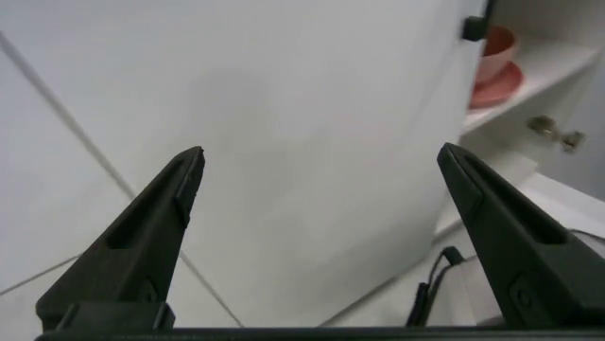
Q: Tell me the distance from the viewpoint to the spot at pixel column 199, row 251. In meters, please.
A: 0.294 meters
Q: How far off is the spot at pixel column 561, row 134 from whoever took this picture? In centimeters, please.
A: 65.6 centimeters
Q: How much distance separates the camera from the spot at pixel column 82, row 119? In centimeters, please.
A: 18.5 centimeters
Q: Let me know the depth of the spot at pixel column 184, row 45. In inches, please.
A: 7.4 inches
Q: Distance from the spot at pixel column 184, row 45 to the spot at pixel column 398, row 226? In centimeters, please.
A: 40.9 centimeters
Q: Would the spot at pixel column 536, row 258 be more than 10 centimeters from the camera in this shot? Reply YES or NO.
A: NO
